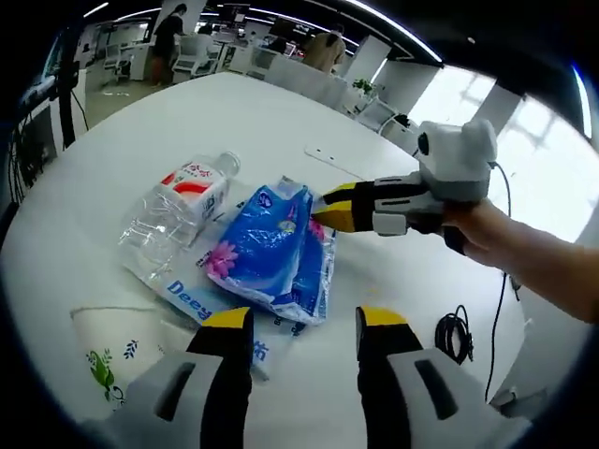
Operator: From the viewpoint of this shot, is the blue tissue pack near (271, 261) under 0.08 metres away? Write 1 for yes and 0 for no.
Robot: 0
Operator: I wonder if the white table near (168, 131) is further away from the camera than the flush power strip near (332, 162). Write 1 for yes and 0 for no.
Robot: 0
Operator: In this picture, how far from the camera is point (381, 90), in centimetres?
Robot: 465.3 centimetres
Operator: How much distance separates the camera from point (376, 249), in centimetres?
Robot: 28.4 centimetres
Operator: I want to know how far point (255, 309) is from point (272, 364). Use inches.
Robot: 2.0 inches
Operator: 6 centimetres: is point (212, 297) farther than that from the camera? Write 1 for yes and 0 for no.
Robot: 1
